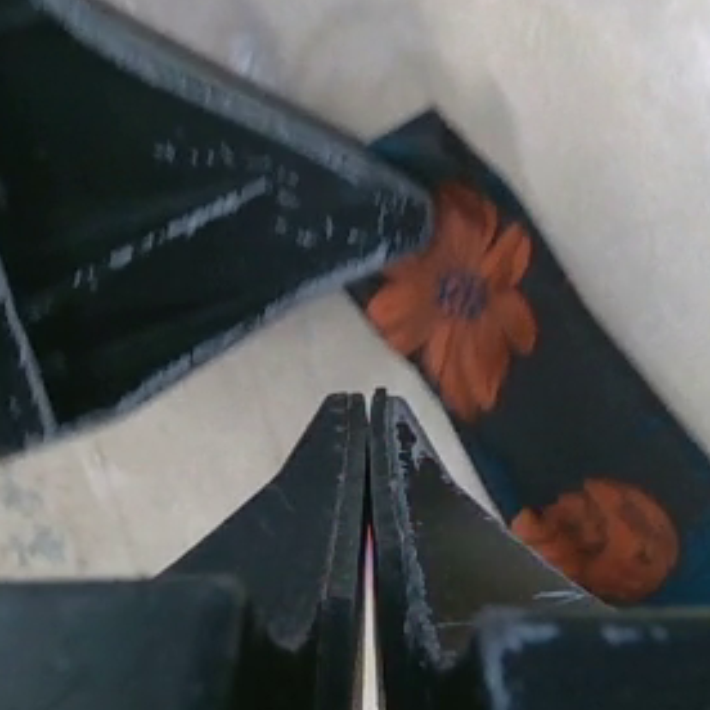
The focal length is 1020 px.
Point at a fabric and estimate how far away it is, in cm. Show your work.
Position in the image: (600, 482)
Edges: (476, 466), (621, 355)
Span in the image = sqrt((621 - 476)^2 + (466 - 355)^2) = 183 px
Real span: about 3.6 cm
Distance from the camera = focal length * real span / span in the image = 1020 * 3.6 / 183 = 20.1 cm
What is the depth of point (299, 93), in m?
0.23
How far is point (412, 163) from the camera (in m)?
0.21
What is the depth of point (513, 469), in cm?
20.0
